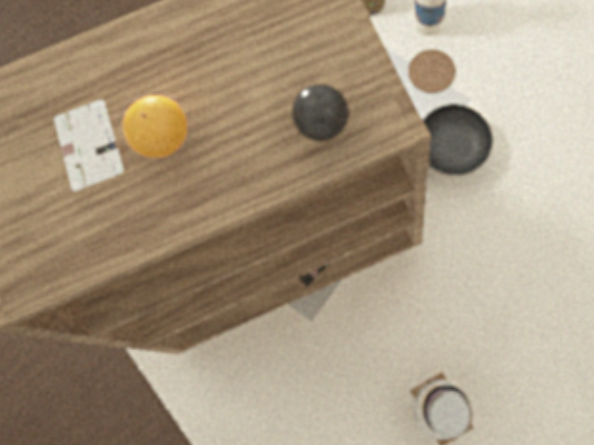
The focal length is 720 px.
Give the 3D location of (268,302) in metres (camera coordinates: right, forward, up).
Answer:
(-0.047, 1.259, -0.135)

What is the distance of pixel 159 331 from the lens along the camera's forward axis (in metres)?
1.085

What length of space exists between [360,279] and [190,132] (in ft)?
1.955

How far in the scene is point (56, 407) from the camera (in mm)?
2118

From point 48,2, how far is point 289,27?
1939mm

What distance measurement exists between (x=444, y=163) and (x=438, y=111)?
0.095m

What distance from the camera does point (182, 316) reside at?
3.558 ft

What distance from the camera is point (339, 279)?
1.250 meters

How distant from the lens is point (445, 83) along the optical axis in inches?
51.42

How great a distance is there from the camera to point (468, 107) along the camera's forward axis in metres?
1.256

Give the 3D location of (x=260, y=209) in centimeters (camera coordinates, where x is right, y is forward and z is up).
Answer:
(-3.5, 70.9, 1.4)

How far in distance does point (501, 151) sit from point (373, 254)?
300mm

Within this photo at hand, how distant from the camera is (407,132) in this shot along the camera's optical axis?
703mm

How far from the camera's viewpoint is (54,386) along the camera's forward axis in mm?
2132

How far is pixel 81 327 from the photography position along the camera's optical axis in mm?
890

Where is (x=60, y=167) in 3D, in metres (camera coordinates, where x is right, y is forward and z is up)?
(-0.240, 0.751, 0.058)

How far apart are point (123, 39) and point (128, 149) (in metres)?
0.128
